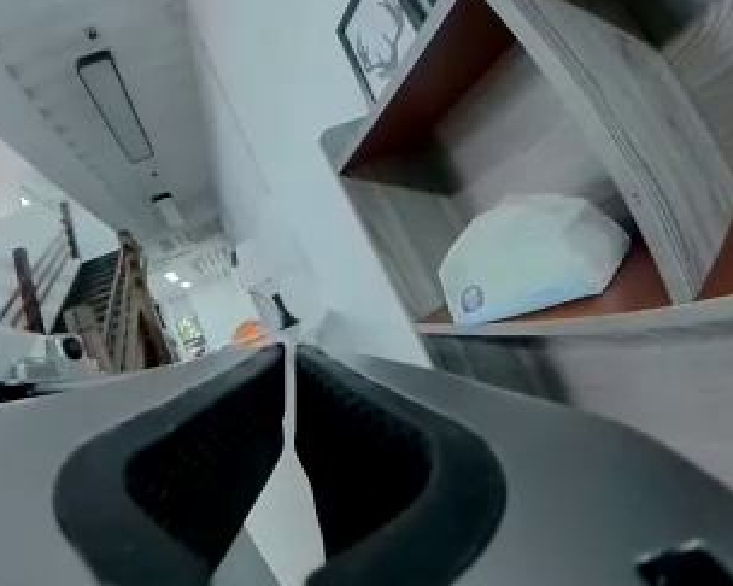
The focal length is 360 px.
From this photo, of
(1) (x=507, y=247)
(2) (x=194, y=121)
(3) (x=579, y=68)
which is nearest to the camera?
(3) (x=579, y=68)

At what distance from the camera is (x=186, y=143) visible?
2943mm

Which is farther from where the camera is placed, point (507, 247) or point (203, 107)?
point (203, 107)

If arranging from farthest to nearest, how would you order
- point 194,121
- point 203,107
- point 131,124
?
point 194,121 → point 203,107 → point 131,124

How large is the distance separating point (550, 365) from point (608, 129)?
1.265 ft

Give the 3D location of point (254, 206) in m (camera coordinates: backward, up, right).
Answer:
(-1.921, 0.465, -0.619)

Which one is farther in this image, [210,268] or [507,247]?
[210,268]

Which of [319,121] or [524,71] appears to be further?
[319,121]

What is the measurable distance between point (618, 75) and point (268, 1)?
806mm

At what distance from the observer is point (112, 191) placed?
10.250ft

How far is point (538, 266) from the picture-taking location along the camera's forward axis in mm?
262

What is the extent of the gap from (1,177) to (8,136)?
2.297 metres

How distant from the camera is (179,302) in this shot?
15.750 ft

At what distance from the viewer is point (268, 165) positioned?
127.9 cm

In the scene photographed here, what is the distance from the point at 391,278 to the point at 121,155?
129.23 inches

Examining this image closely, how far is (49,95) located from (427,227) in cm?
254.5

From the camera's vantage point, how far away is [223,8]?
0.919m

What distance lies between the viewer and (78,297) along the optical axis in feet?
14.140

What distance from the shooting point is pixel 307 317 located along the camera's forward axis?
1.448 metres

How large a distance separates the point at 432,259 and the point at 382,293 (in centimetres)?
39.2

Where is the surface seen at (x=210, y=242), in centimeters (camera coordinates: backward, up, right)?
(-493.7, 65.4, -222.7)

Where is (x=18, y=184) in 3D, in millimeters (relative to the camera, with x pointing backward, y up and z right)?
(-3031, 1007, -4135)

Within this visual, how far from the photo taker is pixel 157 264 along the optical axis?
15.734ft
